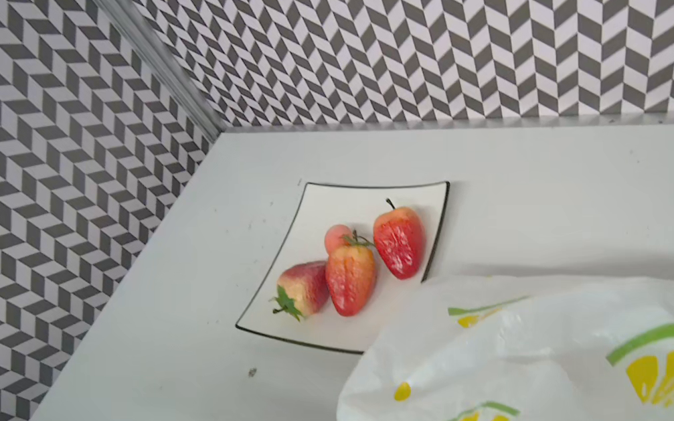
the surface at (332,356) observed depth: 18.4 inches.
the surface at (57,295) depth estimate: 29.4 inches.
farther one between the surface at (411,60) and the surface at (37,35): The surface at (37,35).
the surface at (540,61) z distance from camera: 20.5 inches.
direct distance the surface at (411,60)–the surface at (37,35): 20.6 inches.
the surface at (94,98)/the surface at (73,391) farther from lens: The surface at (94,98).
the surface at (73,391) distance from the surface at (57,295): 7.4 inches.
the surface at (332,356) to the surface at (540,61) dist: 15.4 inches.
